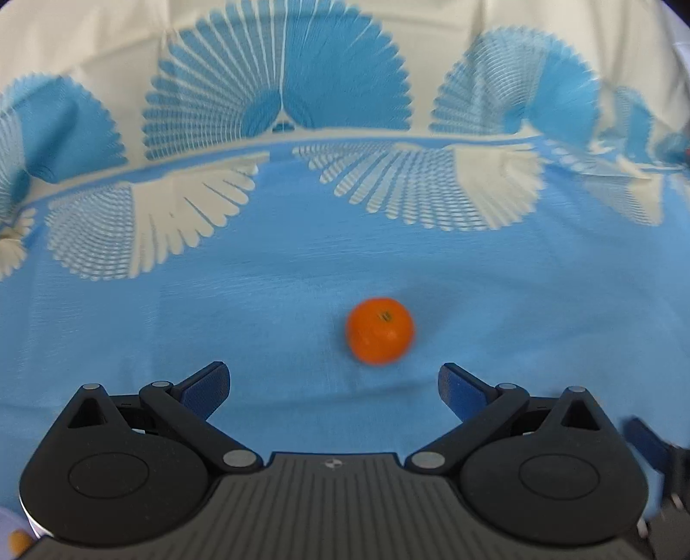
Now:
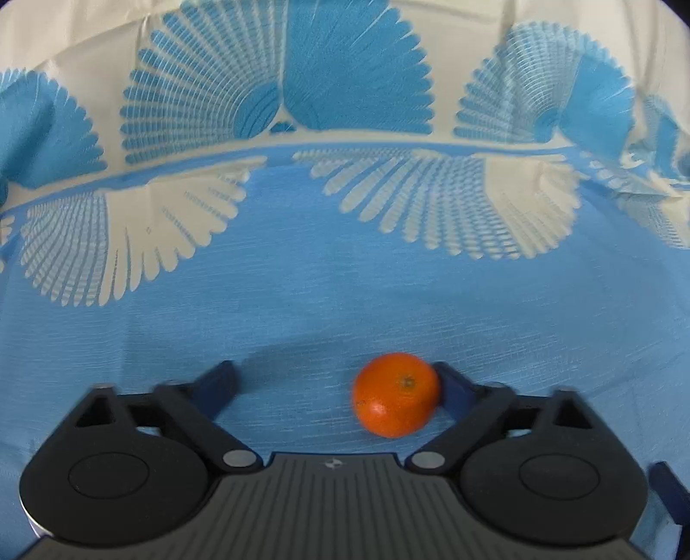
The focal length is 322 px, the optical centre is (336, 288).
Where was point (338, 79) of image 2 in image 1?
[329, 85]
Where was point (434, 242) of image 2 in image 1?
[412, 219]
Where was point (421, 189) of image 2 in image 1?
[401, 176]
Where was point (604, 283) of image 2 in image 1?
[564, 251]
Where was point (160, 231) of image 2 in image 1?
[182, 216]
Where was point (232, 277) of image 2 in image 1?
[247, 249]
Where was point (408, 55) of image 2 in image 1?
[389, 63]
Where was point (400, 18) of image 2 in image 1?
[381, 31]
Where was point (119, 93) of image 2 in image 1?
[141, 97]
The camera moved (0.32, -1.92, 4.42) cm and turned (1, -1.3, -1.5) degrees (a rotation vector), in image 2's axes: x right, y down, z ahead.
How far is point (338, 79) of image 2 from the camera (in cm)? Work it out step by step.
Match in image 1: (329, 85)
Lens distortion: too large to triangulate
Depth by eye ~ 21.7 cm
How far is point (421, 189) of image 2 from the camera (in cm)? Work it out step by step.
Match in image 1: (401, 176)
Lens distortion: too large to triangulate
Depth by eye ~ 22.1 cm
